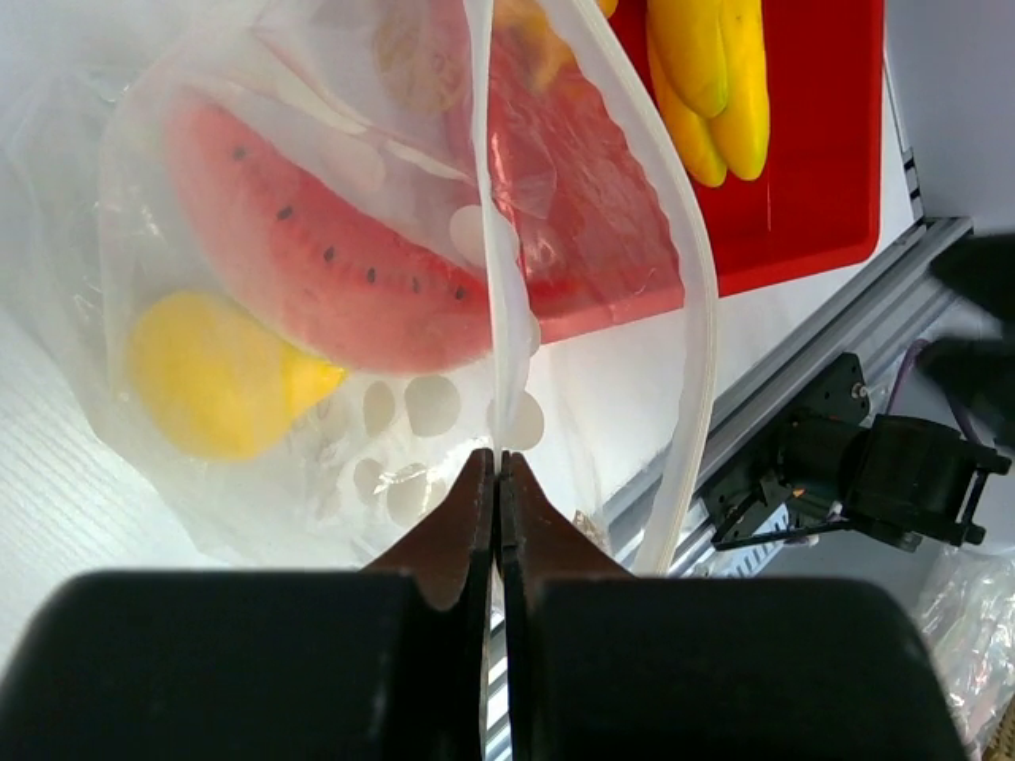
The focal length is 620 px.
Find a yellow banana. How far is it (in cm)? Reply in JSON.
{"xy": [714, 72], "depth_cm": 34.2}
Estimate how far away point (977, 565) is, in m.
0.69
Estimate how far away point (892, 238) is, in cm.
57.8
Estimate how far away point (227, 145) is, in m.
0.28
